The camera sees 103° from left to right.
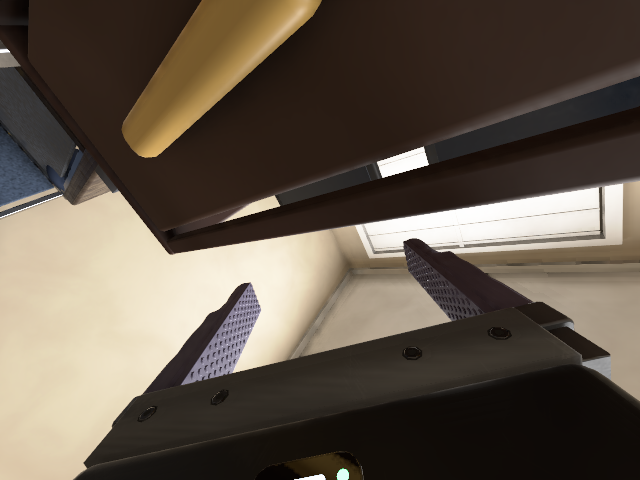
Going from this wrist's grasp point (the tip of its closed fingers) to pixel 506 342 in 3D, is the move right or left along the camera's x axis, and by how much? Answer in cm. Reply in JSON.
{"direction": "right", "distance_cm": 3.5}

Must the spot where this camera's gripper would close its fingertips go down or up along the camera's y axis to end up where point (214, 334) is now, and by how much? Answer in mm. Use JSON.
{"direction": "down", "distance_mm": 19}

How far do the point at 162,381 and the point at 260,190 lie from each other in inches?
3.28

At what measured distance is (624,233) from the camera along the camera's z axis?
1.782 metres

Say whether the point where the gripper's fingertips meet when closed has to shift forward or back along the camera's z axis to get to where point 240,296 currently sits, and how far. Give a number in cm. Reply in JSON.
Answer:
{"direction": "back", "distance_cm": 2.1}

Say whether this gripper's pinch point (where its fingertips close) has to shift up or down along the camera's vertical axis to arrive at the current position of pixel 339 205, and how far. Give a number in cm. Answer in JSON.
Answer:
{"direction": "up", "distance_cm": 3.9}

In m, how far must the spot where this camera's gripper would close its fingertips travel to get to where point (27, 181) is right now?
1.746

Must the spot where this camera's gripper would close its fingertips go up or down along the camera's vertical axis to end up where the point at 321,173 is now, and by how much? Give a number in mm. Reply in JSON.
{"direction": "up", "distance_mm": 49}

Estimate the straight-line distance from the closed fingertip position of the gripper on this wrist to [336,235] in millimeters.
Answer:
3045

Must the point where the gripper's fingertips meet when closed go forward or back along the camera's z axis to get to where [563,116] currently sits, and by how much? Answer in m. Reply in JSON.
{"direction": "forward", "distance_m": 0.353}

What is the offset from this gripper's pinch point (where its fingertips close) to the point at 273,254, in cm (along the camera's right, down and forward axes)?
(-45.8, 11.4, 230.8)

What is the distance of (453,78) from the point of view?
2.17 inches

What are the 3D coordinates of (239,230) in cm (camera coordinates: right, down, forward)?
(-4.2, -0.5, 13.3)

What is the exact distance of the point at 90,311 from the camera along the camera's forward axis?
146.2 centimetres

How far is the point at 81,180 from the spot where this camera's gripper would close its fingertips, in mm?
865

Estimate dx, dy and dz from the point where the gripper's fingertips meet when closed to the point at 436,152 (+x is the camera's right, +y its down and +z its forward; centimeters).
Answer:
(31.1, -26.5, 51.5)

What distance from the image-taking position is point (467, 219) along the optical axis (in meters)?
2.228

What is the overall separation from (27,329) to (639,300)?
3.562 m

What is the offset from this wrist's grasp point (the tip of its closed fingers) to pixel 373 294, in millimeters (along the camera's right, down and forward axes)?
(594, 586, 2698)

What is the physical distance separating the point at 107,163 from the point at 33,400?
188.6cm
